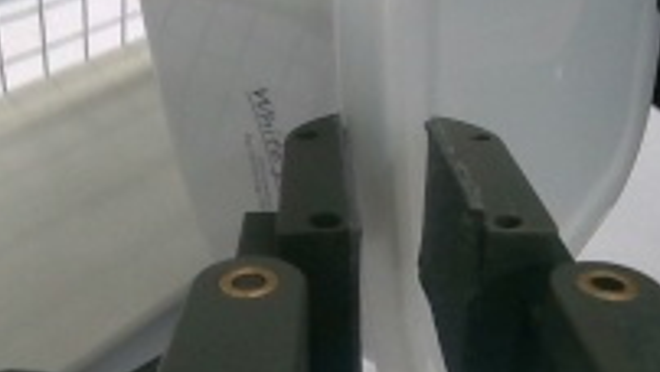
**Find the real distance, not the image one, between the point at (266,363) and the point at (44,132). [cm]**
33.1 cm.

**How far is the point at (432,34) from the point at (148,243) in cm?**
23.0 cm.

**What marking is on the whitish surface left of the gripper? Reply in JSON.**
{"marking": "dark writing"}

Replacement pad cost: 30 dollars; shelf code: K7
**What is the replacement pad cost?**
30 dollars

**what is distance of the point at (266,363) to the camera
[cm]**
6.4 cm.

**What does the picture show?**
A close-up of a dark two-fingered gripper around the edge of a whitish, translucent object with writing on it.

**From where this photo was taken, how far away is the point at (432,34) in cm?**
13.4 cm.

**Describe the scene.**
Two dark gripper fingers with brass-coloured inserts reach in from the bottom of the view, on either side of a pale, upright edge. Around it are smooth whitish translucent surfaces, and the left one has dark writing on it. A pale surface and a wire grid are visible at the left.

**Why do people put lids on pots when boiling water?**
A lid traps heat, so the water boils faster.

